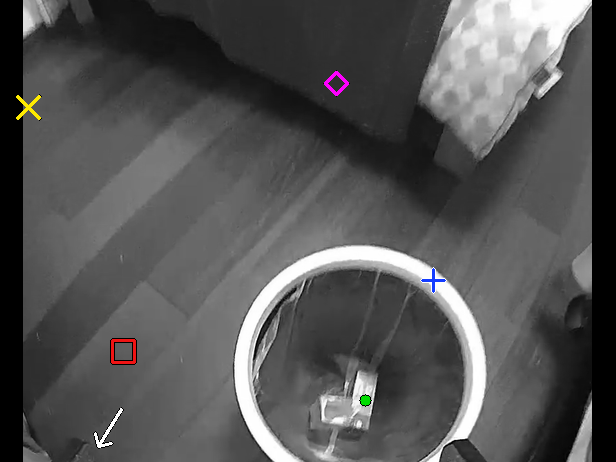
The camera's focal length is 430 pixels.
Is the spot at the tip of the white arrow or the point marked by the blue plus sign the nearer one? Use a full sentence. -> Between the spot at the tip of the white arrow and the point marked by the blue plus sign, the one that comes first in depth is the point marked by the blue plus sign.
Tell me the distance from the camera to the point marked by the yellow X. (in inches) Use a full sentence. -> The distance from the camera to the point marked by the yellow X is 39.8 inches.
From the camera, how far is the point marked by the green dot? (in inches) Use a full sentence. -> The point marked by the green dot lies at roughly 21.7 inches from the camera.
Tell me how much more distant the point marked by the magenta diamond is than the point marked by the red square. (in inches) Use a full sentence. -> The additional distance from the camera to the point marked by the magenta diamond, beyond the point marked by the red square, is 4.9 inches.
